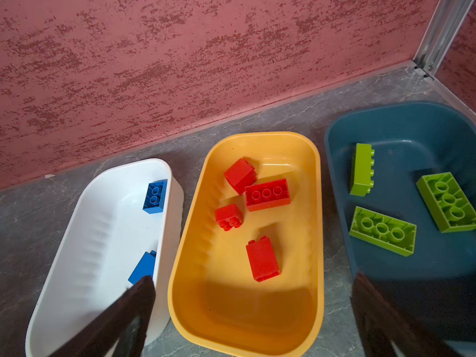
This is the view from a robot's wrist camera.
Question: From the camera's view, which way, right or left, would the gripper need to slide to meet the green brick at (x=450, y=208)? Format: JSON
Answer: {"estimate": "right"}

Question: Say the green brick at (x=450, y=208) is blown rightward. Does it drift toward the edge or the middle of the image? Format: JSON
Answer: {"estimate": "the edge"}

